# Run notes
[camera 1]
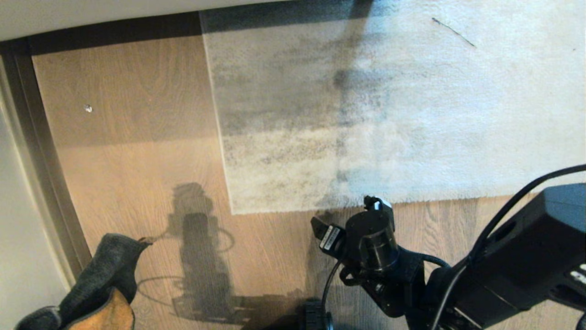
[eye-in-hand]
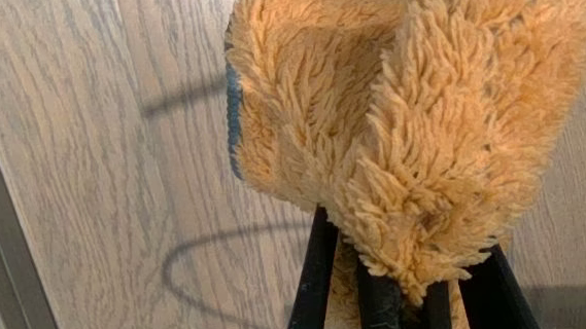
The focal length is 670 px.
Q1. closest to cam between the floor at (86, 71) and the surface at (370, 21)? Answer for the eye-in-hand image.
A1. the surface at (370, 21)

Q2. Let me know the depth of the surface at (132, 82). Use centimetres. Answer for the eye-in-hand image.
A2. approx. 50.7cm

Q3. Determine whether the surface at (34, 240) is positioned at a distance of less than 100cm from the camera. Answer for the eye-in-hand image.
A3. yes

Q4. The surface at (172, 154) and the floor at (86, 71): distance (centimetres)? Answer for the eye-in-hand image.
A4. approx. 8.6cm

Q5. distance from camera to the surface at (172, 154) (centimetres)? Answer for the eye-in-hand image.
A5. approx. 52.7cm

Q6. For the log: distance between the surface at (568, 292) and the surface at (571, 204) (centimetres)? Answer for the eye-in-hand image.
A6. approx. 8.2cm

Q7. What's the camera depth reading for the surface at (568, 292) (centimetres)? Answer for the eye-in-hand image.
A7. approx. 55.0cm

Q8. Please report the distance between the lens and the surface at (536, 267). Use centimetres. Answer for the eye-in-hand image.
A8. approx. 54.2cm

